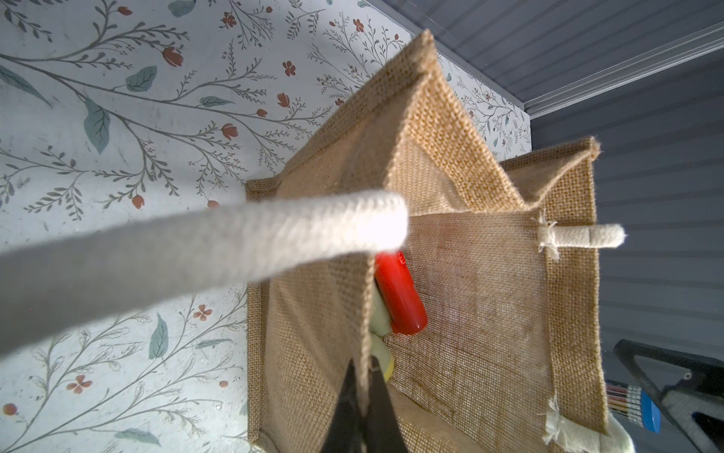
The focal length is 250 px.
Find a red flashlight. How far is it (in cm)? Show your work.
Position in the image: (393, 277)
Edges: (383, 298), (414, 287)
Size in pixels = sqrt((414 - 383)**2 + (298 - 287)**2) = 33 px
True size ~ 3.4 cm
Distance = focal length * true size / size in pixels = 250 * 3.4 / 33 = 25.8 cm
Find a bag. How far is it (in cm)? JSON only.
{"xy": [501, 364], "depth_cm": 21.4}
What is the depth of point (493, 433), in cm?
20.9
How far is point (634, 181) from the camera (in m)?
0.574
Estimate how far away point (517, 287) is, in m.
0.208
